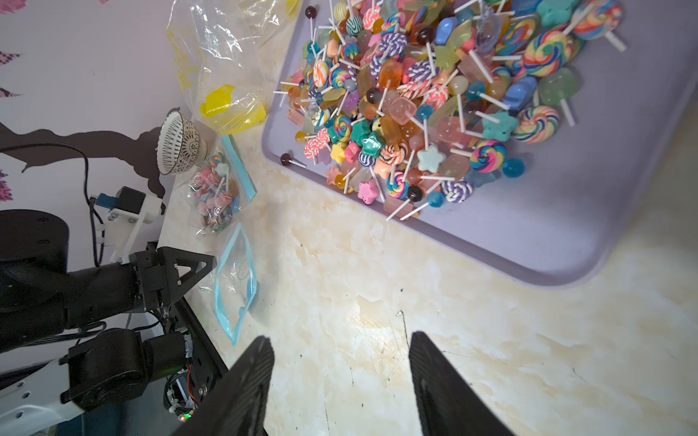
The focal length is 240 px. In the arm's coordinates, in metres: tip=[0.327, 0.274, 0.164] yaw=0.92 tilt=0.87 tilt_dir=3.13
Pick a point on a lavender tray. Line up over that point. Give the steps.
Lavender tray: at (566, 234)
Spot straight below the gripper: (440, 302)
Offset right in the picture ≈ 0.090 m
Offset up in the picture ≈ 0.051 m
Picture right, in the arm's axes = (cos(yaw), sin(yaw)) = (cos(0.92), sin(0.92)) = (0.606, 0.796)
Picture up, in the arm's axes = (-sin(yaw), cos(yaw)) = (-0.796, 0.606)
Move = offset right × picture right + offset up × picture up = 0.090 × (0.606, 0.796) + 0.051 × (-0.796, 0.606) = (0.014, 0.103) m
Goal = tip + move = (0.327, 0.274) + (0.014, 0.103) = (0.341, 0.377) m
Length of the move = √(0.014² + 0.103²) = 0.104 m
Lined up to begin with (within 0.02 m)? 0.104 ≥ 0.02, so no
